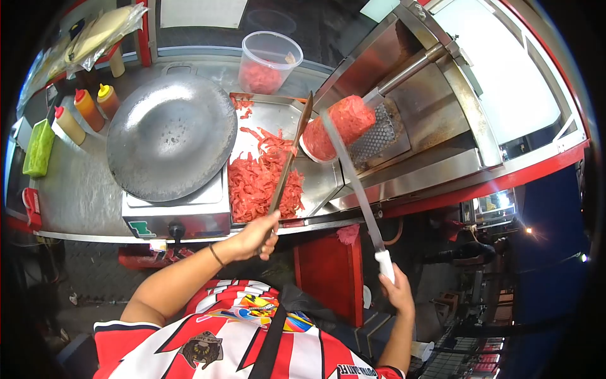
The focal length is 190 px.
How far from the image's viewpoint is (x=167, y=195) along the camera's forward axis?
320 millimetres

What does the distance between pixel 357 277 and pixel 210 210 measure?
1.982 ft

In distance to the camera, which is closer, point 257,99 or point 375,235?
point 375,235

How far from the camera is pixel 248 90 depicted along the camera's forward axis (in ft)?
2.05

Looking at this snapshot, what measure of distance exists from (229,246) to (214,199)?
0.409ft

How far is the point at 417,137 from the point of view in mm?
371

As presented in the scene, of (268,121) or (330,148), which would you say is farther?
(268,121)

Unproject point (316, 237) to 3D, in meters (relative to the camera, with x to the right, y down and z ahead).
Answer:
(0.088, 0.264, 1.097)

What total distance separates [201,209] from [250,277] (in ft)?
3.87

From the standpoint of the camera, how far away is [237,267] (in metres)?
1.31

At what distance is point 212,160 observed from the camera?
14.95 inches

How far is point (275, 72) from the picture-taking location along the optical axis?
658mm

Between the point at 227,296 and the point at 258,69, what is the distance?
75.2 centimetres

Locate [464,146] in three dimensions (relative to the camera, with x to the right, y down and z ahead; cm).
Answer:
(32.2, -8.8, 27.2)

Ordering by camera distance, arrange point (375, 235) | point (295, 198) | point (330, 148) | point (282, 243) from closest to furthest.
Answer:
point (375, 235)
point (330, 148)
point (295, 198)
point (282, 243)

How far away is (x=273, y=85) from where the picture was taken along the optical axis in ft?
2.07

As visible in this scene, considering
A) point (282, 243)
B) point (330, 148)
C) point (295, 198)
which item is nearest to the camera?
point (330, 148)

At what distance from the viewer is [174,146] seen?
1.175ft

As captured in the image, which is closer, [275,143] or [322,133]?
[322,133]

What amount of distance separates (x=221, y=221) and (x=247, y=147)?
23.7 centimetres

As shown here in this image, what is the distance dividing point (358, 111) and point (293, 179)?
27.8cm

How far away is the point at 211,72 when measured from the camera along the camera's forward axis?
576mm

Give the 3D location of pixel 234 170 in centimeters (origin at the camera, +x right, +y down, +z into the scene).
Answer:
(-18.3, -6.0, 50.9)
